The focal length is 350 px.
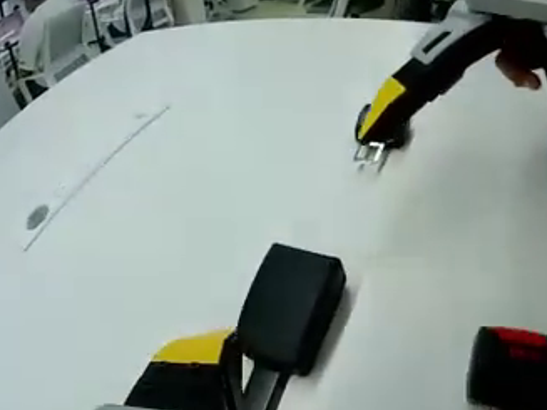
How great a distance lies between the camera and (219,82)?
1.693 feet

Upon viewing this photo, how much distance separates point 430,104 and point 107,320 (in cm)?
39.1

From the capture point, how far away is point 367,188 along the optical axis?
28.7cm

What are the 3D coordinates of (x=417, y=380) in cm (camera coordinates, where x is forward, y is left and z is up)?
(16.9, -7.2, -10.1)

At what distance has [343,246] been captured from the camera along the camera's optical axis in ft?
0.82

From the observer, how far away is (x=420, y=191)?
0.27m

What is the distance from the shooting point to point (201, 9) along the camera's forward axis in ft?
10.34

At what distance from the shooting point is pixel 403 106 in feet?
0.72

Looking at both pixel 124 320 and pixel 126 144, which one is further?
pixel 126 144

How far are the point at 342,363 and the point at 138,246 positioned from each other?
0.644ft

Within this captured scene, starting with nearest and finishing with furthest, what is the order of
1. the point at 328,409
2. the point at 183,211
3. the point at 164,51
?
the point at 328,409
the point at 183,211
the point at 164,51

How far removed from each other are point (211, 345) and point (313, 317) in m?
0.10

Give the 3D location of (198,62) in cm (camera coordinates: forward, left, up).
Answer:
(61.0, 15.2, 25.1)

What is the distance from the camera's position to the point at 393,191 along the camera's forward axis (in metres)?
0.28

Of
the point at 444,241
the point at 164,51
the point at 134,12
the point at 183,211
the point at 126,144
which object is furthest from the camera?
the point at 134,12

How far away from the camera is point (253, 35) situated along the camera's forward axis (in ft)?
2.22

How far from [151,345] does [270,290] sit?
101 mm

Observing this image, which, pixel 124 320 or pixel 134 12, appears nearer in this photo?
pixel 124 320

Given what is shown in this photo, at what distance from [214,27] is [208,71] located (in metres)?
0.32

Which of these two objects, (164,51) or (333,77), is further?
(164,51)

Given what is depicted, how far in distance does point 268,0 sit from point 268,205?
15.031 feet

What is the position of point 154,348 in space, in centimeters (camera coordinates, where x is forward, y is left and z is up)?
(22.3, 8.8, -9.8)

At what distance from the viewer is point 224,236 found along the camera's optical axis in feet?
0.93
